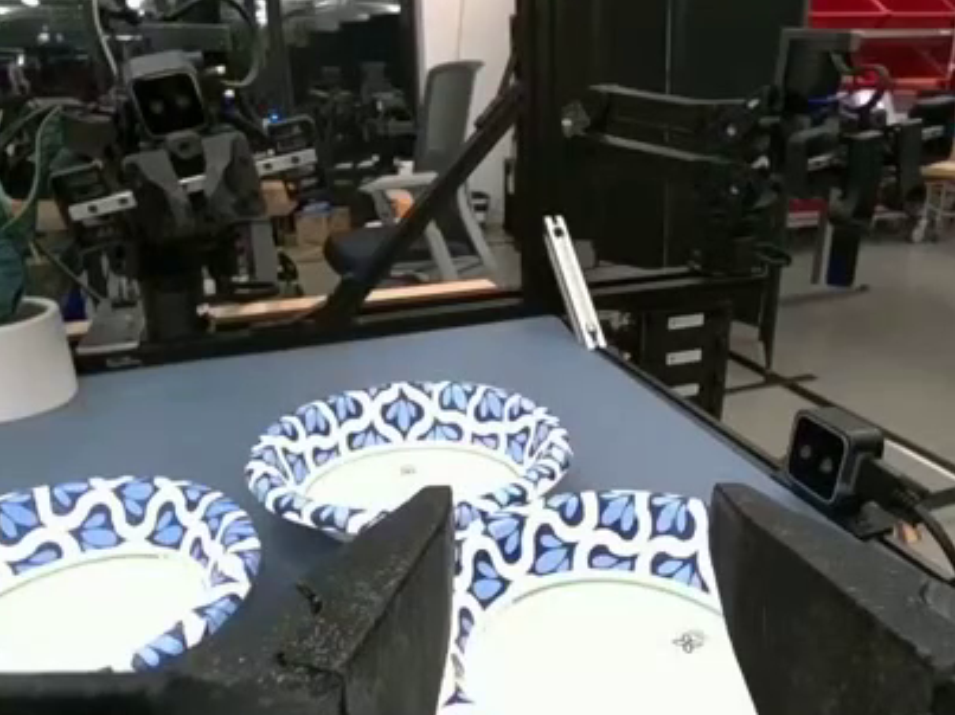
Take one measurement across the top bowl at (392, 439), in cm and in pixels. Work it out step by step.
Actual size ≈ 18.9 cm
Opposite edges: (247, 471), (568, 445)
Size in pixels = √((568 − 247)² + (471 − 445)²) = 322 px
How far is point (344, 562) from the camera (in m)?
0.080
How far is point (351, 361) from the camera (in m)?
0.725
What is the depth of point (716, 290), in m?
0.890
